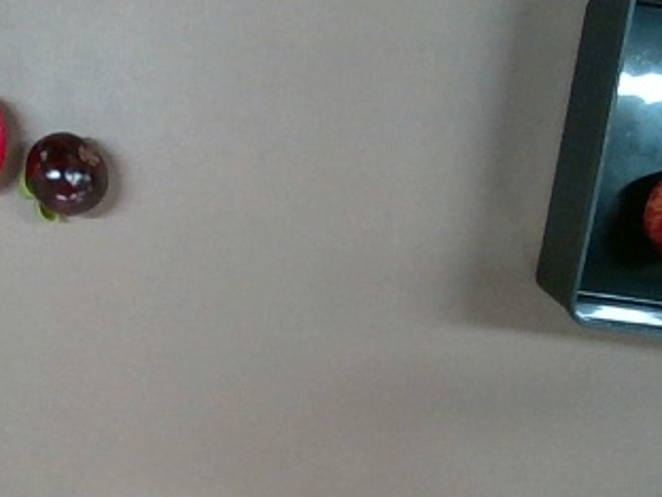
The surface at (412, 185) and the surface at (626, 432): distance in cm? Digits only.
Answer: 26
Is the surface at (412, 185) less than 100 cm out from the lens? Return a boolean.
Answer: True
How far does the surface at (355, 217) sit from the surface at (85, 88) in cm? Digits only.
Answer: 23
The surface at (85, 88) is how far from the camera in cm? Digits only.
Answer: 61
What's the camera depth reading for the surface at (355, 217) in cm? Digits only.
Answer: 64
